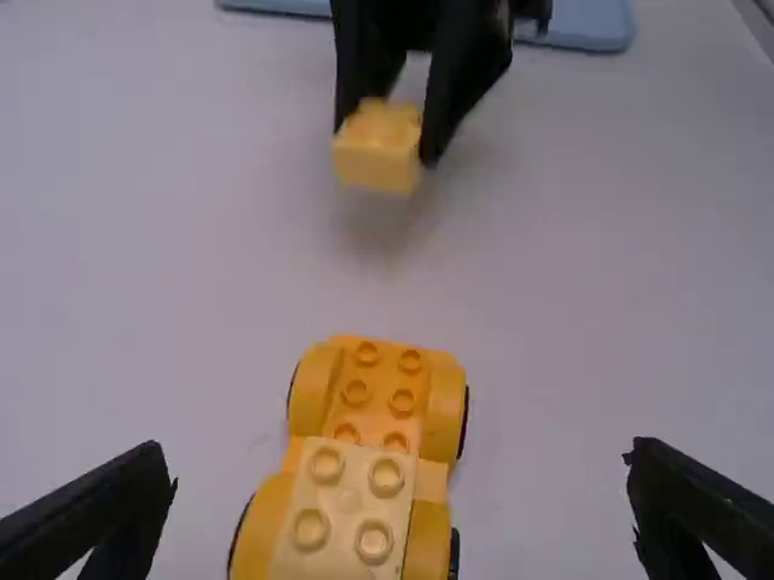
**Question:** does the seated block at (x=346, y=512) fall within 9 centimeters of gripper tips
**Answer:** yes

